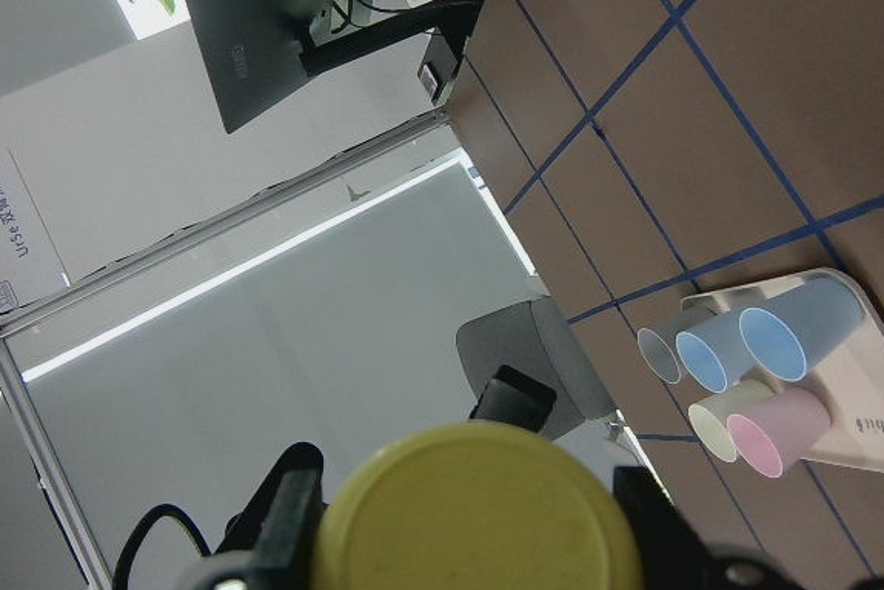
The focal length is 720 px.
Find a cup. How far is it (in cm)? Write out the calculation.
Pixel: (776, 429)
Opposite edges: (742, 456), (812, 395)
Size in the image = √((812 − 742)² + (456 − 395)²) = 93 px
Actual size ≈ 10.2 cm
Depth = focal length × actual size ÷ size in the image = 720 × 10.2 ÷ 93 = 79.0 cm
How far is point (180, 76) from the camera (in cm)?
265.5
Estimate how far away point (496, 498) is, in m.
0.123
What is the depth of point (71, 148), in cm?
253.0
